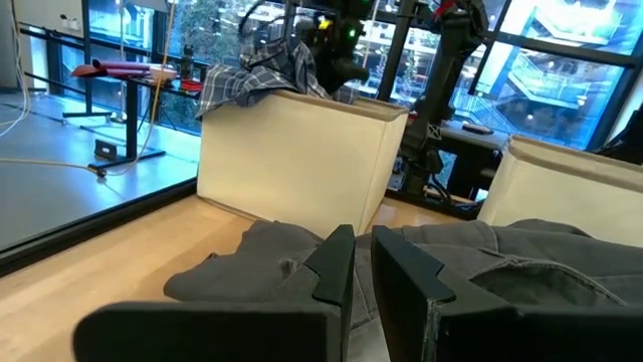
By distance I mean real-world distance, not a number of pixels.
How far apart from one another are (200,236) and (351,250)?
1.330 ft

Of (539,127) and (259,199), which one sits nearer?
(259,199)

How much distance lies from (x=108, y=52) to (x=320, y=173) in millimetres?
4062

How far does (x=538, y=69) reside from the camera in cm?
278.9

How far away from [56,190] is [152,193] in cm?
230.6

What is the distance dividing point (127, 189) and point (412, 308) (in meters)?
2.806

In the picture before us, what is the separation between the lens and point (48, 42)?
3.656 meters

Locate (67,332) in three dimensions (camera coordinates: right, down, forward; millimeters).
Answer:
(-212, 123, 266)

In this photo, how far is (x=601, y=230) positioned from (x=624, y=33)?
3349 millimetres

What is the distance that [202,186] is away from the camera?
56.0cm

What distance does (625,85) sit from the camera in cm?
267.7

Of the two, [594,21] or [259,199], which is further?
[594,21]

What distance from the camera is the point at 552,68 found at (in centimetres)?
276.3

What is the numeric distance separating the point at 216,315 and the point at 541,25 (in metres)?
3.510

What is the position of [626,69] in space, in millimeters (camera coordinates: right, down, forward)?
(2486, -937, 2653)

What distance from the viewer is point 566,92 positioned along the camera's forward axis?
2785 millimetres

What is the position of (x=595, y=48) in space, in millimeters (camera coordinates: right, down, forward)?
(2245, -1119, 2666)

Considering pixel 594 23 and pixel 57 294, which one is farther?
pixel 594 23

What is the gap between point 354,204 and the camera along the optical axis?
0.477m

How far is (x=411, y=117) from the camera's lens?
29.77 inches

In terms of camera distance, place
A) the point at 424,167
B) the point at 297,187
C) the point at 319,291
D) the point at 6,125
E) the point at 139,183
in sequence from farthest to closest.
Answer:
the point at 6,125
the point at 139,183
the point at 424,167
the point at 297,187
the point at 319,291

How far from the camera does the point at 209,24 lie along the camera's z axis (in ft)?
10.847

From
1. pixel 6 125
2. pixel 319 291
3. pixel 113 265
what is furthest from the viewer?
pixel 6 125
